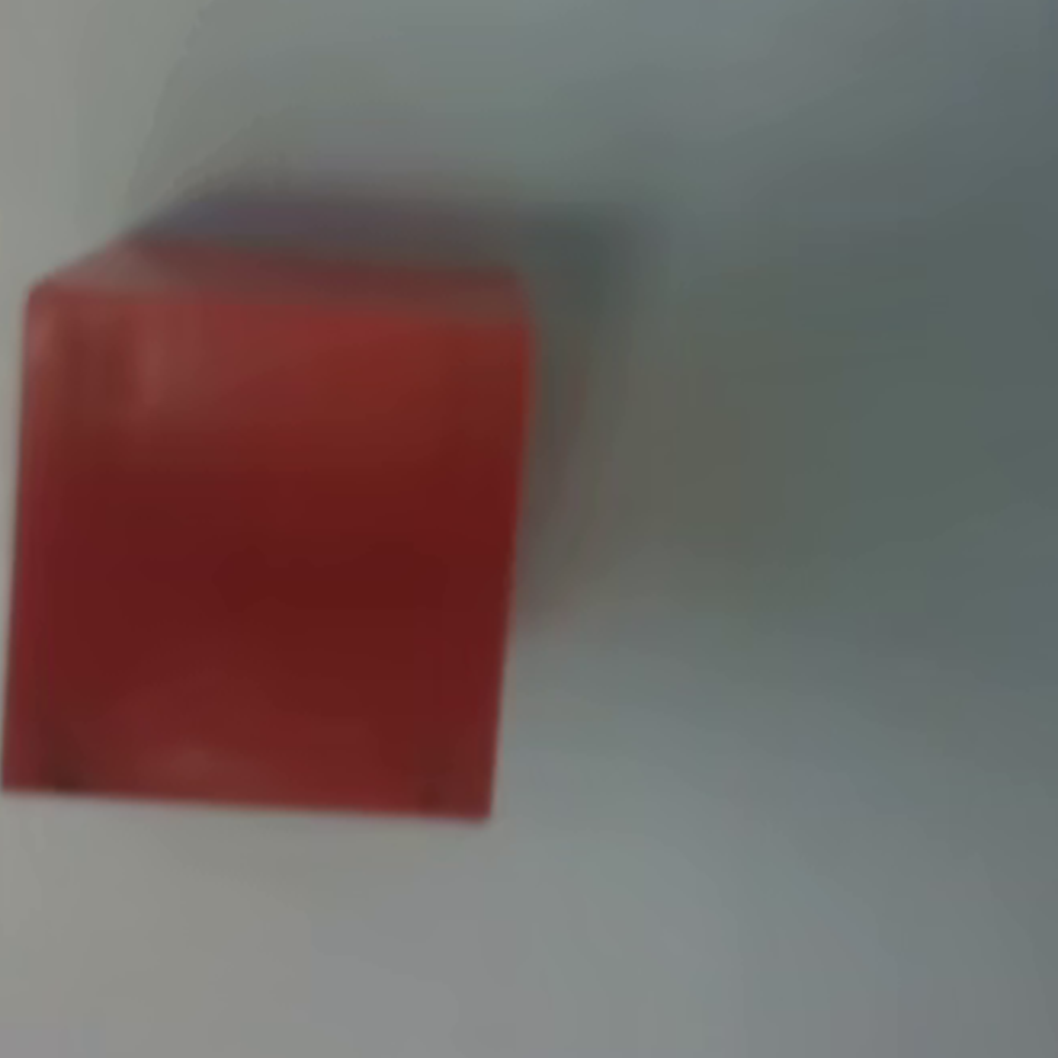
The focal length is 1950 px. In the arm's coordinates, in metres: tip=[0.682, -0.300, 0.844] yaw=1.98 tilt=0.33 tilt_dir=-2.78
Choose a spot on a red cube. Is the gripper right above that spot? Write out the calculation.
Red cube: pixel (270, 450)
Spot straight below the gripper: (531, 701)
Error right in the image ≈ -0.021 m
Error up in the image ≈ 0.020 m
Image right, in the arm's axes = (cos(yaw), sin(yaw)) = (cos(1.98), sin(1.98)) = (-0.398, 0.917)
Image up, in the arm's axes = (-sin(yaw), cos(yaw)) = (-0.917, -0.398)
Move = error right × image right + error up × image up = -0.021 × (-0.398, 0.917) + 0.020 × (-0.917, -0.398) = (-0.010, -0.027) m
Target = tip + move = (0.682, -0.300) + (-0.010, -0.027) = (0.672, -0.327) m
Distance to move = √((-0.010)² + (-0.027)²) = 0.029 m
Lined up (within 0.02 m)? 0.029 ≥ 0.02, so no
